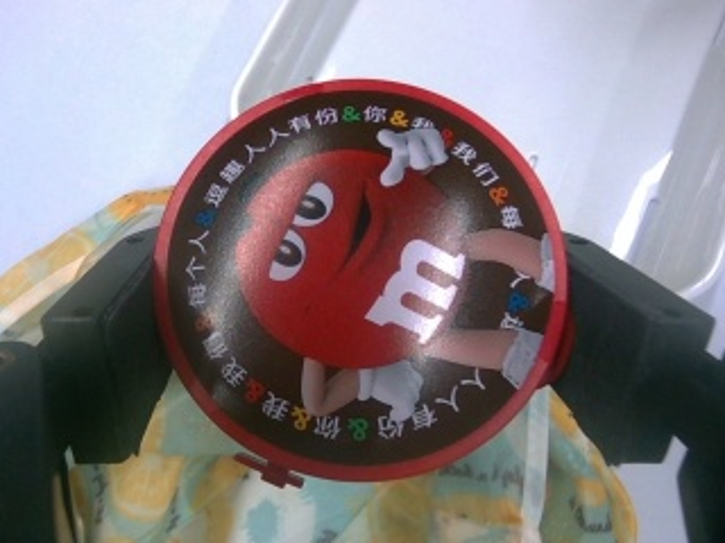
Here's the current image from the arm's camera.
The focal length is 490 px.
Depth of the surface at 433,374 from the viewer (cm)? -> 8.6 centimetres.
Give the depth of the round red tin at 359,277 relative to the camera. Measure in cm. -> 8.8 centimetres.
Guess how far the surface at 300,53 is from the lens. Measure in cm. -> 25.7 centimetres.
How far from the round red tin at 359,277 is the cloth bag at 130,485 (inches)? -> 7.5 inches.
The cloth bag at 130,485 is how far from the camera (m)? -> 0.215 metres.
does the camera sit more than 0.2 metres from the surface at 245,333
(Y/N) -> N.
